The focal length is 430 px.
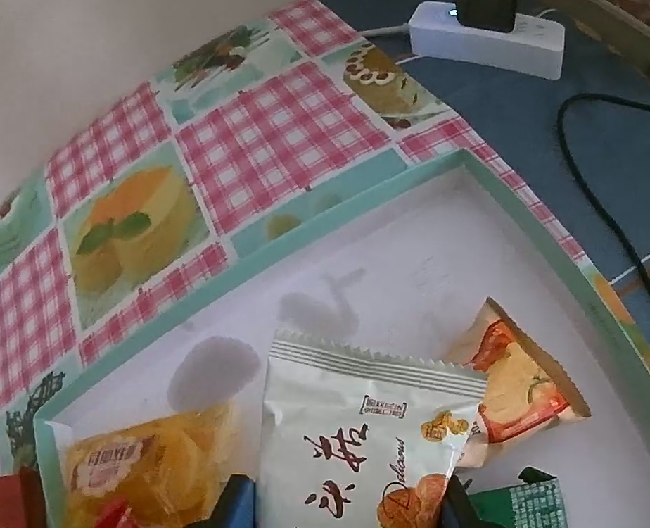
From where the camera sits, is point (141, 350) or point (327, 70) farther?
point (327, 70)

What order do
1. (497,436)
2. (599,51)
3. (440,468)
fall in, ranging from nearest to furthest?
(440,468), (497,436), (599,51)

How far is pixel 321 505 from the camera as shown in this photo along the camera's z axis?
9.6 centimetres

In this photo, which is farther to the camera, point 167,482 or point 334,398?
point 167,482

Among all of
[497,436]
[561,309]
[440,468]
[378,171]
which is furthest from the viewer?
[378,171]

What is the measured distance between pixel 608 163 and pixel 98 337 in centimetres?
33.2

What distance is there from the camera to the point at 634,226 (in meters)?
0.195

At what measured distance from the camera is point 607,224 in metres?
0.200

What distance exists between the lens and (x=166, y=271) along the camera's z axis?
0.834 feet

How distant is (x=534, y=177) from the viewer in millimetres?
224

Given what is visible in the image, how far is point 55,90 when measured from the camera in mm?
334

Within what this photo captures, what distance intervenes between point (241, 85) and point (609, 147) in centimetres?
26.3

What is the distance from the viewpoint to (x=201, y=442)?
17.2cm

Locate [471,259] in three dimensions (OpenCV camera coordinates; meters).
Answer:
(0.072, -0.004, 0.206)

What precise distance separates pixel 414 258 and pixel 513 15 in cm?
19.1

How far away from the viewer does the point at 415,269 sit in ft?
0.690

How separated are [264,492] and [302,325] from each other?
0.375 feet

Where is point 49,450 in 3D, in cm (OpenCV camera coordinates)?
(-16.1, 9.6, 19.5)

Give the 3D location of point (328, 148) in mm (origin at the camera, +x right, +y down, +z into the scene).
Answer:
(2, -73, 266)

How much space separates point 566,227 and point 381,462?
0.171 meters

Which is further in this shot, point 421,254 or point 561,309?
point 421,254

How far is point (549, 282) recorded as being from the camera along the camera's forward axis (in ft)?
0.608

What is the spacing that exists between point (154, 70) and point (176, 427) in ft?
1.124
